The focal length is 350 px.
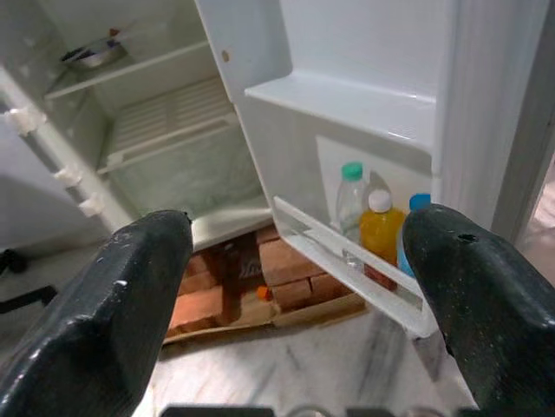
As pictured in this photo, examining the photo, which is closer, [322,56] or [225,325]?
[322,56]

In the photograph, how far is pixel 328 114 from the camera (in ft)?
1.345

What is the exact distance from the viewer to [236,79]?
1.658 feet

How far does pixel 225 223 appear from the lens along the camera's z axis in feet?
2.885

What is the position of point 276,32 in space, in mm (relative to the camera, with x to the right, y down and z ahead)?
(-8, -239, 483)

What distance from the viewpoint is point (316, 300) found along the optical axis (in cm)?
88.8

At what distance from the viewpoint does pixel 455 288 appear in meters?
0.077

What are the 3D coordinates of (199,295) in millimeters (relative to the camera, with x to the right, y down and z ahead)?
(-227, 247, 950)

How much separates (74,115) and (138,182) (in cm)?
18.7

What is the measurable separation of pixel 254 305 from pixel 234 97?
61.7cm

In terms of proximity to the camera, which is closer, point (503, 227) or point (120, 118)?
point (503, 227)

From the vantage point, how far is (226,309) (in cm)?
93.2

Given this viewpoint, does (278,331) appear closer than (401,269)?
No

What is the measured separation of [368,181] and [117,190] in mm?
581

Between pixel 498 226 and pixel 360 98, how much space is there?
0.671 feet

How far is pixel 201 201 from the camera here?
889 mm

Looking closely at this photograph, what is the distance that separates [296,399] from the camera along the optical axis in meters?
0.785

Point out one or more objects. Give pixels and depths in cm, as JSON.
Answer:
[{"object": "green cap", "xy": [352, 171], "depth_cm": 48.8}, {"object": "orange bottle", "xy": [381, 233], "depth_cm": 48.3}]
